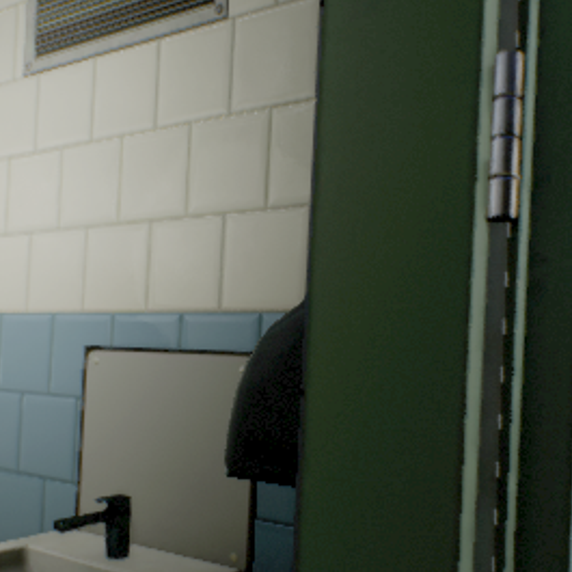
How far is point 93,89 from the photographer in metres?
2.09

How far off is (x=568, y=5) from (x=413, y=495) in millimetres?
582

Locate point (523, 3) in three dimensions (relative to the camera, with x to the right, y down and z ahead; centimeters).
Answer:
(27, -31, 83)

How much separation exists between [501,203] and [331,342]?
0.25 metres

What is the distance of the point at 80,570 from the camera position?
1.56 meters

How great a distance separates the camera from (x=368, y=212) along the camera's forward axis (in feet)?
2.74

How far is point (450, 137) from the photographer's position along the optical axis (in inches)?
31.3

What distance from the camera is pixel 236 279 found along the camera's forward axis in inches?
68.3

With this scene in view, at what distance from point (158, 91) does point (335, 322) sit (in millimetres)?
1316

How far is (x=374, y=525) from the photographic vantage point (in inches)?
30.5

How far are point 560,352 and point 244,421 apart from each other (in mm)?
473

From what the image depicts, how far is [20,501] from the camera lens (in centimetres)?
205

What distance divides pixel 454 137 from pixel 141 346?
4.16ft

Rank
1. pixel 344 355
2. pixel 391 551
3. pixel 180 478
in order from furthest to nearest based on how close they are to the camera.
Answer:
pixel 180 478 → pixel 344 355 → pixel 391 551

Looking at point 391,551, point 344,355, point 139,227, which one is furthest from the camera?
point 139,227

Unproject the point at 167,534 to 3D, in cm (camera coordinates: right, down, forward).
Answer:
(-31, 65, 172)

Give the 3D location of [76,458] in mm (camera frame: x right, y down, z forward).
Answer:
(-611, 510, 1947)

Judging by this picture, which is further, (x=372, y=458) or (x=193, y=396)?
(x=193, y=396)

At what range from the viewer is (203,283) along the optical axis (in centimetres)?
178

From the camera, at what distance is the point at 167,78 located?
1.94 meters

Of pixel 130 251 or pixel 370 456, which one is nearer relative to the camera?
pixel 370 456

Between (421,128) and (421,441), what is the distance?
1.16 feet

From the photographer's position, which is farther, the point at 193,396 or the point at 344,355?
the point at 193,396
